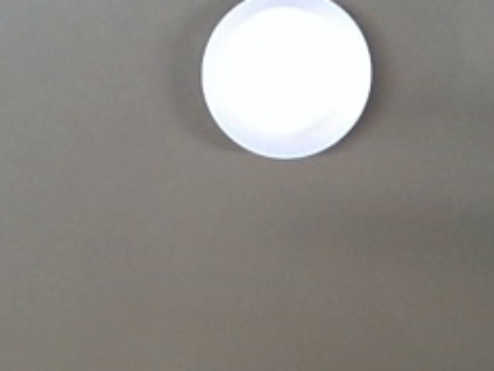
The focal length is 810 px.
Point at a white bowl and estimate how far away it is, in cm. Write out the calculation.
Pixel: (285, 74)
Endpoints: (201, 75), (373, 75)
Span in pixels = 373 − 201 = 172 px
Physical span ≈ 12.4 cm
Depth = focal length × physical span ÷ span in pixels = 810 × 12.4 ÷ 172 = 58.4 cm
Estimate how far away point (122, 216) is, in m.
0.638
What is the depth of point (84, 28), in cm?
61.2
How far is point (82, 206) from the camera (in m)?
0.637
